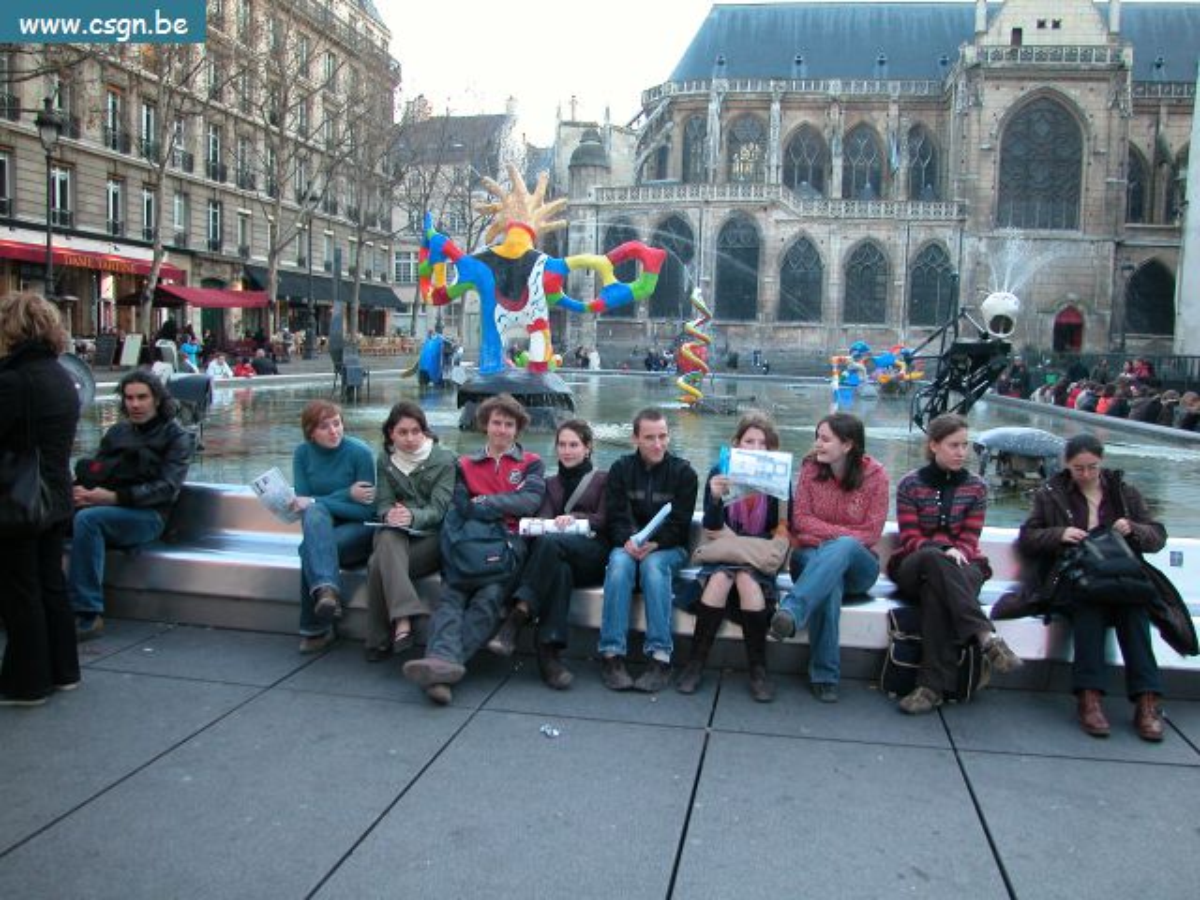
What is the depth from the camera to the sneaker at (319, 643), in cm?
488.0
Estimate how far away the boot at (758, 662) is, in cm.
436.9
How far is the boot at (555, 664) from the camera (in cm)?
448.4
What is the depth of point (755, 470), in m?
4.395
